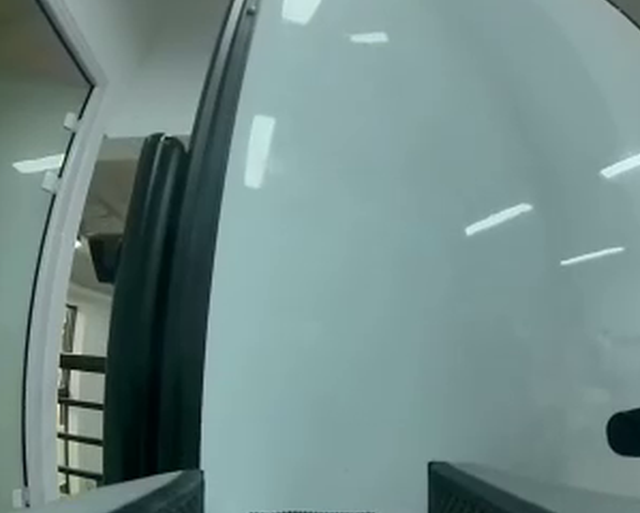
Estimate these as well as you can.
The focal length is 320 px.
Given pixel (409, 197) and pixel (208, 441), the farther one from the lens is pixel (409, 197).
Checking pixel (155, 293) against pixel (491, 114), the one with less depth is pixel (155, 293).
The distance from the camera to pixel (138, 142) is 60 in.
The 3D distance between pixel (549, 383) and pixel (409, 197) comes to 6 in.
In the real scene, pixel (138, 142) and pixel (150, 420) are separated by 70 in, point to point.
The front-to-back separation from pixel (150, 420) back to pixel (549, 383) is 2 in.
